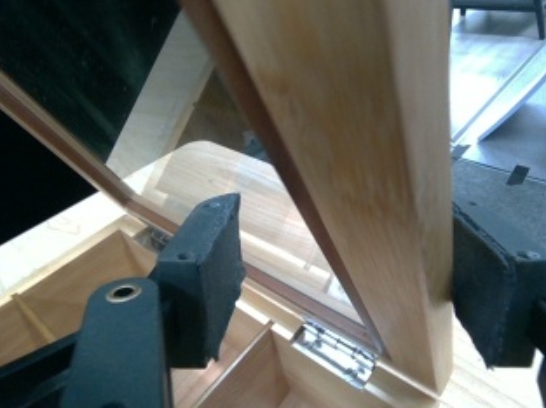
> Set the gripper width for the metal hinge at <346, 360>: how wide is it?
1.4 centimeters
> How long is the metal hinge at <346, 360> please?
3.6 centimeters
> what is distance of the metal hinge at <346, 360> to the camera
16.6 centimeters
